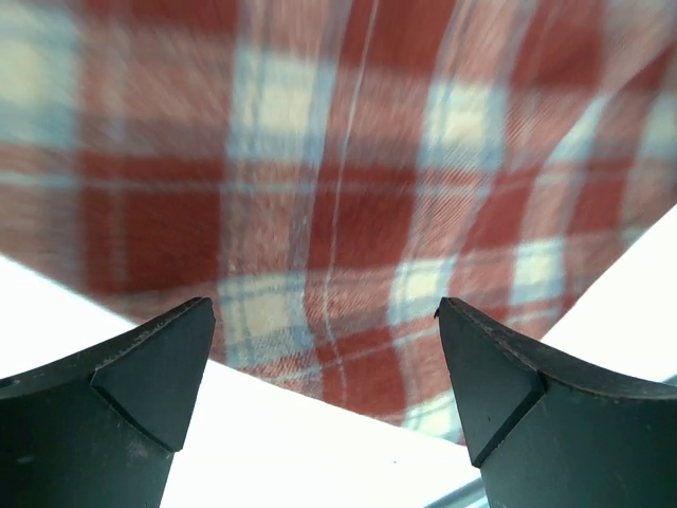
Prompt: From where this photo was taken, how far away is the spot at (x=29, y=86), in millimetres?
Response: About 134 mm.

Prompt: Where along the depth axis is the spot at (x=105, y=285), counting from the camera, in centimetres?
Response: Approximately 16.6 cm.

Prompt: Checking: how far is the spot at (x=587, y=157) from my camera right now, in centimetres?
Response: Its depth is about 26.5 cm.

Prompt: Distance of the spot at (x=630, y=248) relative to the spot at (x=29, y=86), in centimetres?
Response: About 39.2 cm, straight-line.

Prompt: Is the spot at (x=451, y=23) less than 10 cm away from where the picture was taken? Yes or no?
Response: no

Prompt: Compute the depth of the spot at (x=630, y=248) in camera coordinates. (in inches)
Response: Roughly 13.0 in from the viewpoint.

